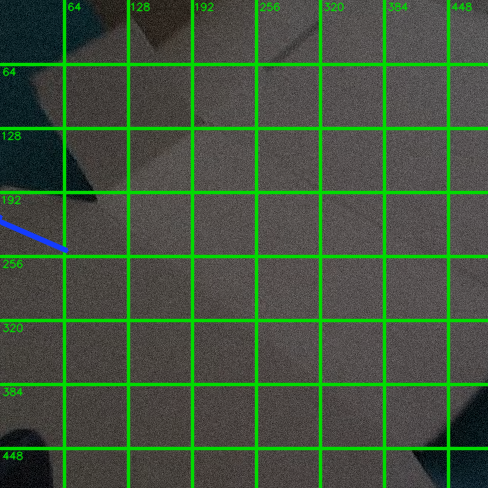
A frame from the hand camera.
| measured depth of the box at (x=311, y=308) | 41 centimetres. |
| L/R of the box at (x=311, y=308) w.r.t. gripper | Right. |
